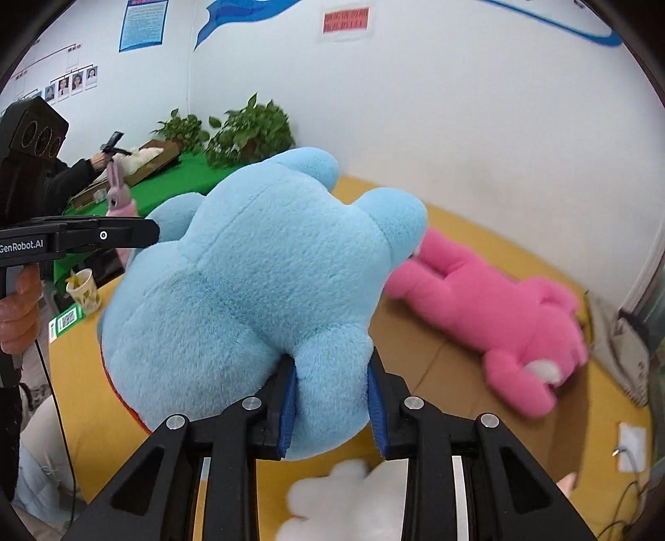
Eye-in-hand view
Input: From where this photo was taken, how far away is point (x=173, y=331) in mm?
Output: approximately 90 mm
Input: How much farther away does point (x=341, y=157) sit than point (x=322, y=436) in mm?
Output: approximately 933 mm
Input: please estimate depth for point (x=150, y=421)
In mm, please.
Output: approximately 81 mm
Input: Tell me the distance between the camera and point (x=151, y=108). In mm, please.
Output: approximately 1280 mm
Input: Camera distance of point (x=307, y=337) in mm?
Output: approximately 105 mm
Input: Give me the range from the camera to point (x=176, y=259). In mm, please.
Output: approximately 101 mm
Input: how far point (x=341, y=157) from point (x=176, y=259)
In mm, please.
Output: approximately 1089 mm
